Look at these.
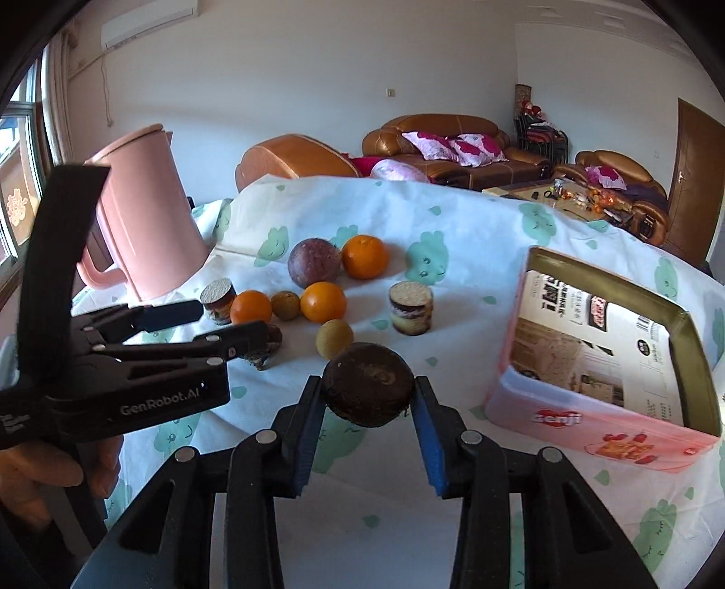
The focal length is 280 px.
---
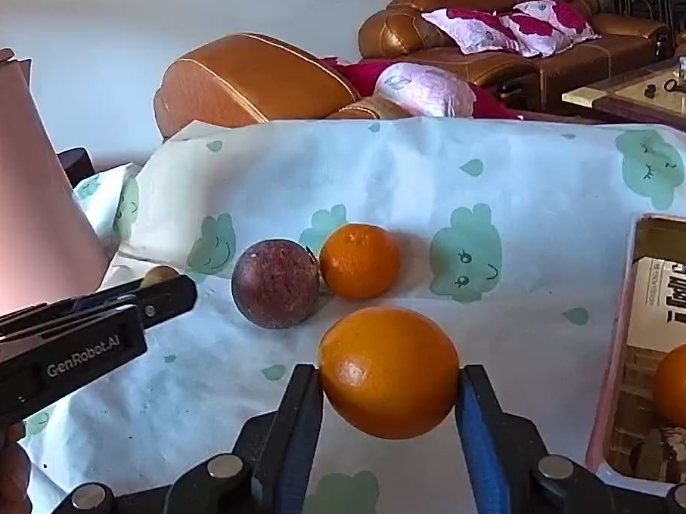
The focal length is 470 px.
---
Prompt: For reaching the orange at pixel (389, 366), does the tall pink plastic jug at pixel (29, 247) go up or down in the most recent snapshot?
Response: Down

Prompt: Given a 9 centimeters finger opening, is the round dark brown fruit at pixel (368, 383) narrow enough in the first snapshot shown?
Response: Yep

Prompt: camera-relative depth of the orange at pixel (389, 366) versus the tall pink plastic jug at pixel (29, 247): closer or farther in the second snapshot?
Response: Closer

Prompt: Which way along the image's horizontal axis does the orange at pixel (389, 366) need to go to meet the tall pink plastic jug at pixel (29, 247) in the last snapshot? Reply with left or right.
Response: Left

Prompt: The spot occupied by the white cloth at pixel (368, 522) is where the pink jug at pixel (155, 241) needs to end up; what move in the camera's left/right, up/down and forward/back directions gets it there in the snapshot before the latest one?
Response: Right: 26.4 centimeters; down: 19.5 centimeters; back: 15.3 centimeters

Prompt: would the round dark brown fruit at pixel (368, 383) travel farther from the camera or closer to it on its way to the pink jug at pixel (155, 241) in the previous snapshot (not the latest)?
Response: Farther

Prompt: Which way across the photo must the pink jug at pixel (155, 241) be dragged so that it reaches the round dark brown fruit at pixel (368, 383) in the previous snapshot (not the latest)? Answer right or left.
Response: Right

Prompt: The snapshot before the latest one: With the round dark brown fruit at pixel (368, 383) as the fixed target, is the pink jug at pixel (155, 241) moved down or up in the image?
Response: Down

